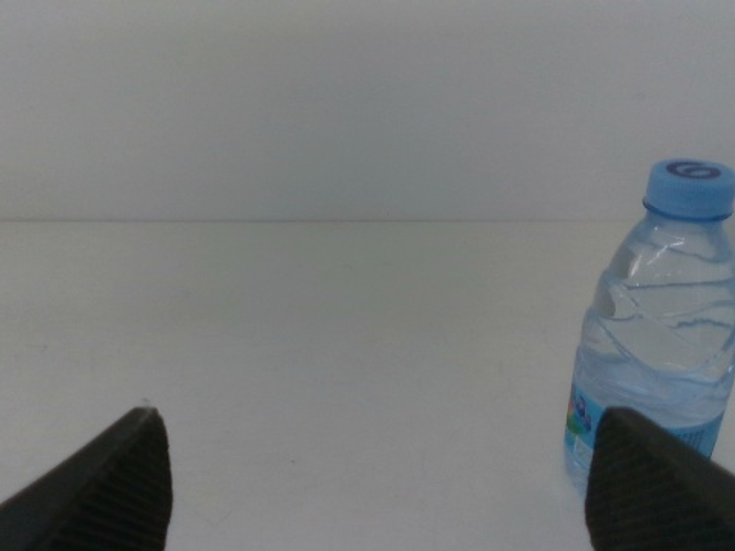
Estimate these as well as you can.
What is the Euclidean distance from the gripper fingertips to the bottle at (660, 328)?
[A] 18.9 cm [B] 39.5 cm [C] 82.3 cm [D] 171.5 cm
[A] 18.9 cm
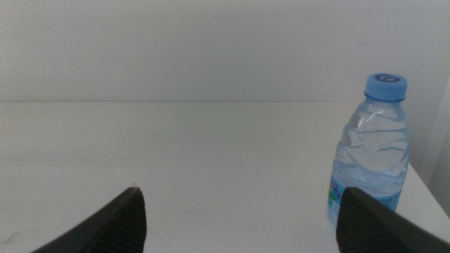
What is the Euclidean distance from the gripper fingertips to the bottle at (373, 150)?
[A] 40.4 cm [B] 18.9 cm
[B] 18.9 cm
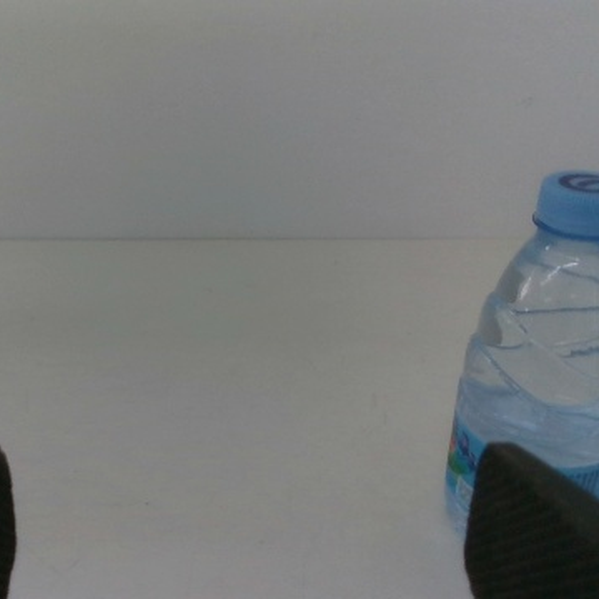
What is the Euclidean distance from the gripper fingertips to the bottle at (546, 391)?
[A] 37.9 cm [B] 13.5 cm [C] 26.9 cm [D] 19.0 cm
[D] 19.0 cm
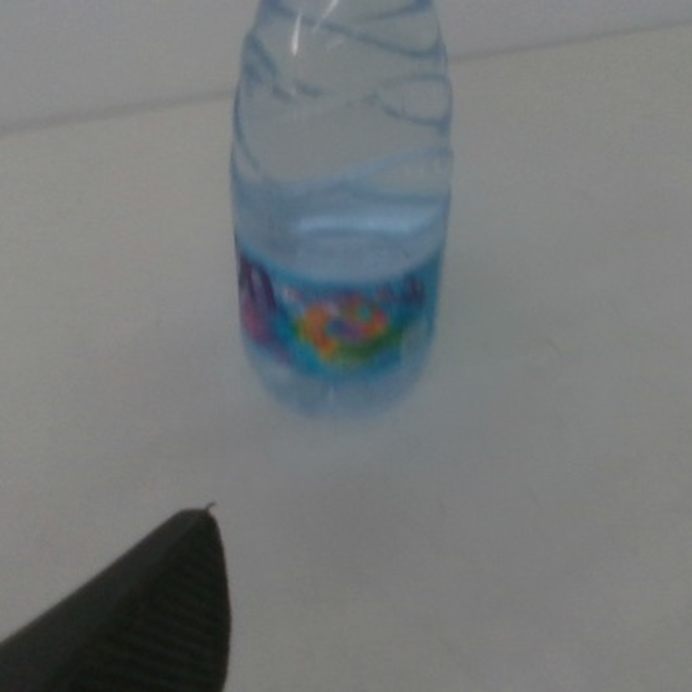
What is the Euclidean distance from the gripper fingertips to the bottle at (370, 296)?
[A] 14.8 cm [B] 26.6 cm
[A] 14.8 cm
